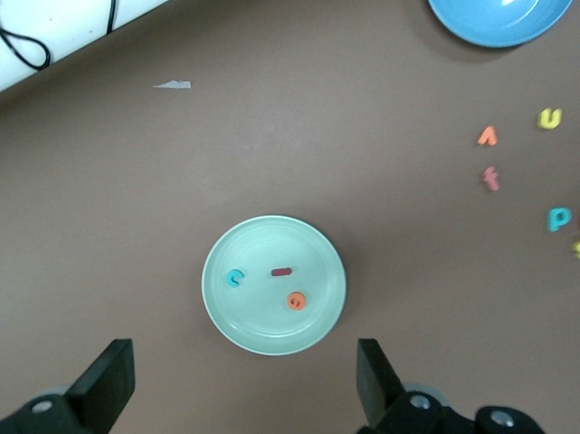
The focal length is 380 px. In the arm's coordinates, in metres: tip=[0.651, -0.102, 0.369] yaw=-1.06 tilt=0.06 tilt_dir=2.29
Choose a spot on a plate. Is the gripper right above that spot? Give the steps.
Plate: at (274, 316)
Spot straight below the gripper: (278, 223)
Offset right in the image ≈ -0.008 m
Offset up in the image ≈ -0.134 m
Image right, in the arm's axes = (cos(yaw), sin(yaw)) = (cos(-1.06), sin(-1.06)) = (0.489, -0.872)
Image up, in the arm's axes = (-sin(yaw), cos(yaw)) = (0.872, 0.489)
Move = offset right · image right + offset up · image up = -0.008 · (0.489, -0.872) + (-0.134) · (0.872, 0.489) = (-0.121, -0.059) m
Target = tip + move = (0.651, -0.102) + (-0.121, -0.059) = (0.530, -0.161) m
Distance to move = √((-0.121)² + (-0.059)²) = 0.135 m
Lined up (within 0.02 m)? 0.135 ≥ 0.02, so no
